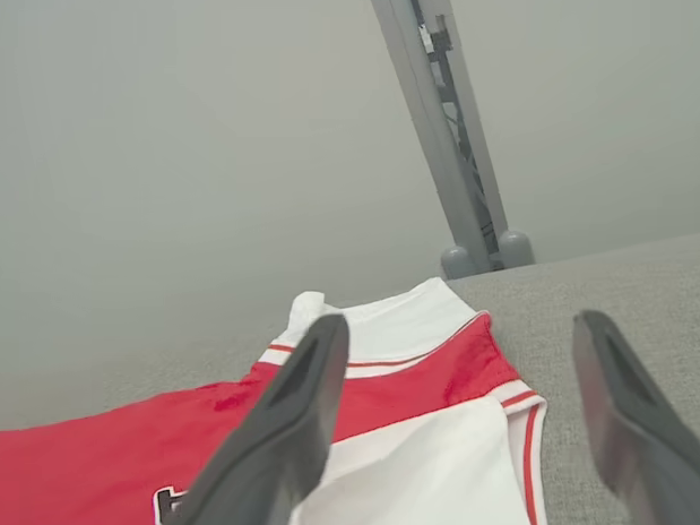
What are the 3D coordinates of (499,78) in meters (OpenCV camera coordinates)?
(0.154, -0.192, 0.567)

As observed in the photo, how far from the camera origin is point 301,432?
0.086m

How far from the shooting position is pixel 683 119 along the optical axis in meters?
0.522

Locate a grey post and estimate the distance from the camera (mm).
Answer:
[420,56], 583 mm

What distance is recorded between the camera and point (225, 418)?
0.343 metres

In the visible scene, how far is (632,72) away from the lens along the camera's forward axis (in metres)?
0.519

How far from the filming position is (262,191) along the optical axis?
710mm

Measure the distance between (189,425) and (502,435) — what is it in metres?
0.193

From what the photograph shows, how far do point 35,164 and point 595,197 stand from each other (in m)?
0.698

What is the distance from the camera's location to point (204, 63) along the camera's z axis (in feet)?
2.127

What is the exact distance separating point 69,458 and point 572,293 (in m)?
0.327

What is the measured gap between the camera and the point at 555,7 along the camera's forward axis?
20.31 inches

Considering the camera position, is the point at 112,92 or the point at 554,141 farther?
the point at 112,92

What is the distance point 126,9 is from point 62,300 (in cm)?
47.3

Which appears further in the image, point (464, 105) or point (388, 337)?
point (464, 105)

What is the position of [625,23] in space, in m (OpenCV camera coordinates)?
(0.261, -0.230, 0.500)

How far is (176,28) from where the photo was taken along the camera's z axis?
2.091 ft

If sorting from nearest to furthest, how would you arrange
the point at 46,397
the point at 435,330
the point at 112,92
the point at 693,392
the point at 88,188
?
the point at 693,392 → the point at 435,330 → the point at 46,397 → the point at 112,92 → the point at 88,188
